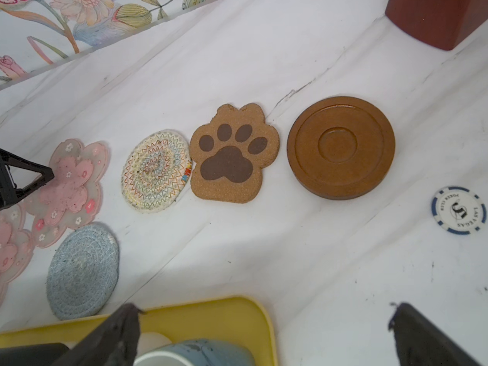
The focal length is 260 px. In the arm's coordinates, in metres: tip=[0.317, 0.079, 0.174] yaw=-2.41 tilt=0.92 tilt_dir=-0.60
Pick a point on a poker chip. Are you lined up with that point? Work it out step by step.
Poker chip: at (458, 208)
Going straight down, the gripper lands at: (312, 301)
Error right in the picture ≈ 0.134 m
Error up in the picture ≈ 0.070 m
Picture right, in the arm's axes = (cos(yaw), sin(yaw)) = (cos(-2.41), sin(-2.41)) = (-0.744, -0.668)
Picture up, in the arm's axes = (-sin(yaw), cos(yaw)) = (0.668, -0.744)
Move = error right · picture right + error up · picture up = 0.134 · (-0.744, -0.668) + 0.070 · (0.668, -0.744) = (-0.053, -0.142) m
Goal = tip + move = (0.317, 0.079) + (-0.053, -0.142) = (0.264, -0.063) m
Length of the move = √((-0.053)² + (-0.142)²) = 0.152 m
Lined up (within 0.02 m)? 0.152 ≥ 0.02, so no
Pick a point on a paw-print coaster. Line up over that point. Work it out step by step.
Paw-print coaster: at (235, 145)
Going straight down, the gripper lands at: (312, 301)
Error right in the picture ≈ -0.079 m
Error up in the picture ≈ 0.161 m
Picture right, in the arm's axes = (cos(yaw), sin(yaw)) = (cos(-2.41), sin(-2.41)) = (-0.744, -0.668)
Picture up, in the arm's axes = (-sin(yaw), cos(yaw)) = (0.668, -0.744)
Move = error right · picture right + error up · picture up = -0.079 · (-0.744, -0.668) + 0.161 · (0.668, -0.744) = (0.166, -0.067) m
Goal = tip + move = (0.317, 0.079) + (0.166, -0.067) = (0.483, 0.012) m
Length of the move = √(0.166² + (-0.067)²) = 0.179 m
Lined up before moving (within 0.02 m)? 0.179 ≥ 0.02, so no
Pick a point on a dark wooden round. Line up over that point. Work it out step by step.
Dark wooden round: at (340, 137)
Going straight down, the gripper lands at: (312, 301)
Error right in the picture ≈ 0.044 m
Error up in the picture ≈ 0.149 m
Picture right, in the arm's axes = (cos(yaw), sin(yaw)) = (cos(-2.41), sin(-2.41)) = (-0.744, -0.668)
Picture up, in the arm's axes = (-sin(yaw), cos(yaw)) = (0.668, -0.744)
Move = error right · picture right + error up · picture up = 0.044 · (-0.744, -0.668) + 0.149 · (0.668, -0.744) = (0.067, -0.140) m
Goal = tip + move = (0.317, 0.079) + (0.067, -0.140) = (0.384, -0.061) m
Length of the move = √(0.067² + (-0.140)²) = 0.155 m
Lined up before moving (within 0.02 m)? 0.155 ≥ 0.02, so no
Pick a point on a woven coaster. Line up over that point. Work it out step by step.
Woven coaster: at (83, 269)
Going straight down, the gripper lands at: (312, 301)
Error right in the picture ≈ -0.274 m
Error up in the picture ≈ 0.034 m
Picture right, in the arm's axes = (cos(yaw), sin(yaw)) = (cos(-2.41), sin(-2.41)) = (-0.744, -0.668)
Picture up, in the arm's axes = (-sin(yaw), cos(yaw)) = (0.668, -0.744)
Move = error right · picture right + error up · picture up = -0.274 · (-0.744, -0.668) + 0.034 · (0.668, -0.744) = (0.227, 0.158) m
Goal = tip + move = (0.317, 0.079) + (0.227, 0.158) = (0.544, 0.237) m
Length of the move = √(0.227² + 0.158²) = 0.277 m
Lined up before moving (within 0.02 m)? 0.277 ≥ 0.02, so no
